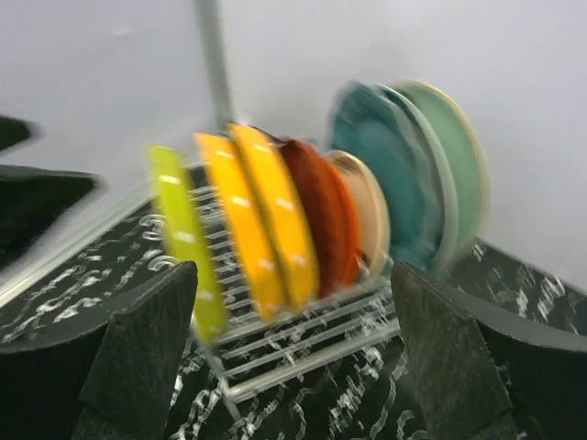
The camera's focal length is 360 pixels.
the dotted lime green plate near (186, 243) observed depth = 260 millimetres
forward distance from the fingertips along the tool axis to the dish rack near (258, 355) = 118 millimetres
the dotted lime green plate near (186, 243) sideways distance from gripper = left by 78 millimetres
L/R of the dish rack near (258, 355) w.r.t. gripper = left
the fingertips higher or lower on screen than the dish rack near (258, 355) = higher
